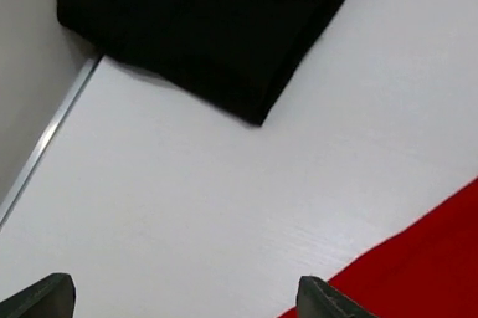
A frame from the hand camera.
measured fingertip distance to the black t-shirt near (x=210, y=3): 360 mm
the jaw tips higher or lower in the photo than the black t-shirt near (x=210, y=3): lower
